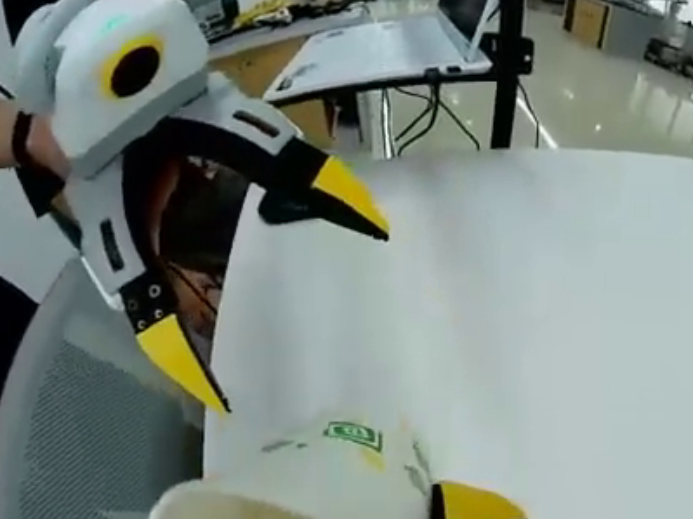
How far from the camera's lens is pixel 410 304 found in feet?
1.122

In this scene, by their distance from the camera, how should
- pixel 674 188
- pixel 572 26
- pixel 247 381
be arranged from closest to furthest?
1. pixel 247 381
2. pixel 674 188
3. pixel 572 26

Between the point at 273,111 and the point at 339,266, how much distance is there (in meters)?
0.234

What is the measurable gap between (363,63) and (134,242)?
372 millimetres

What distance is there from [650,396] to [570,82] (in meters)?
3.053

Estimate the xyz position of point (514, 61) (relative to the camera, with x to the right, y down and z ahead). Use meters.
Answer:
(0.233, -0.312, 0.453)

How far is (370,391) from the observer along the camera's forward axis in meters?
0.292

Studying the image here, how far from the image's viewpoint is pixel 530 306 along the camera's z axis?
0.315 metres

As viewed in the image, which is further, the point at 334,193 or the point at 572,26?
the point at 572,26

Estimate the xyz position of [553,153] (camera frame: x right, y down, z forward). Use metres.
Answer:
(0.307, -0.175, 0.481)

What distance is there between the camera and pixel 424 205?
43.4 centimetres

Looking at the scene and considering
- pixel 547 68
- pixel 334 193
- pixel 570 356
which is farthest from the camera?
pixel 547 68

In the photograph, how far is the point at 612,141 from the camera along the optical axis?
170.2cm

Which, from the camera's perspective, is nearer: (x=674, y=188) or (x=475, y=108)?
(x=674, y=188)

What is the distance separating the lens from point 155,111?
0.485ft

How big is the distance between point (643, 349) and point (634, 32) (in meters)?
4.509

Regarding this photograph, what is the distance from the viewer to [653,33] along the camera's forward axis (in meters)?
2.444

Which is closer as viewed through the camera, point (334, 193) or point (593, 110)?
point (334, 193)

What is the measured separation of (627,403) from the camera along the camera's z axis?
228 mm

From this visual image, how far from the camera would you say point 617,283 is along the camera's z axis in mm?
310

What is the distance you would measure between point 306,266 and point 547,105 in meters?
2.409

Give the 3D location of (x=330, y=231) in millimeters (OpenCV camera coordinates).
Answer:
(-19, -33, 430)

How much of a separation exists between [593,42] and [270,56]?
3.764 m
